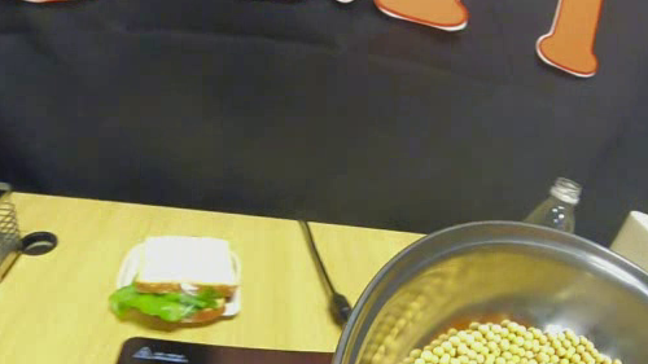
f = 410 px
- If you measured from the camera, would the metal pot at <515, 271> or the sandwich at <187, 280> be closer?
- The metal pot
- How far is the metal pot at <515, 271> away from the sandwich at <187, 280>?
- 0.302m
- Planning a pinch grasp: is the sandwich at <187, 280> narrower than the 0.06m finger gap? True or false?
- False
